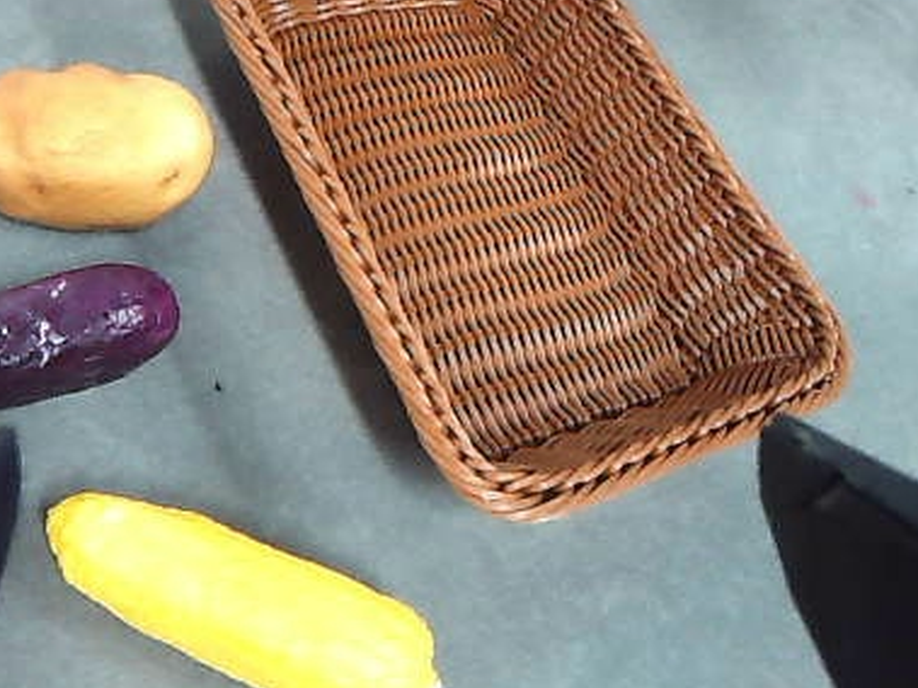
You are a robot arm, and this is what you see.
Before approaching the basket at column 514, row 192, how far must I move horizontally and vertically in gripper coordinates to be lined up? Shift 5.6 centimetres right and 8.9 centimetres down.
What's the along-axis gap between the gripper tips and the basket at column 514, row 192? That'd be 37.1 centimetres.
